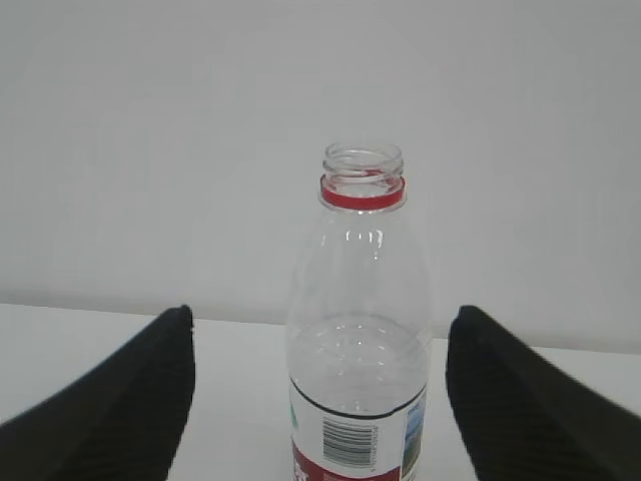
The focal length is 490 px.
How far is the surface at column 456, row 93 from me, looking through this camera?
35.7 centimetres
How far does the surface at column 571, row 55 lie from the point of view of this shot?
33.7 centimetres
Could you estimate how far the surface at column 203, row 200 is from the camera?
42.3 centimetres
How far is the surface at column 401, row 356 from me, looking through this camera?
19.8 centimetres
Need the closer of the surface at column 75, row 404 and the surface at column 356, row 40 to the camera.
the surface at column 75, row 404
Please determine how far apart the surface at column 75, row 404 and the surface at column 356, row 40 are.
32.2 centimetres
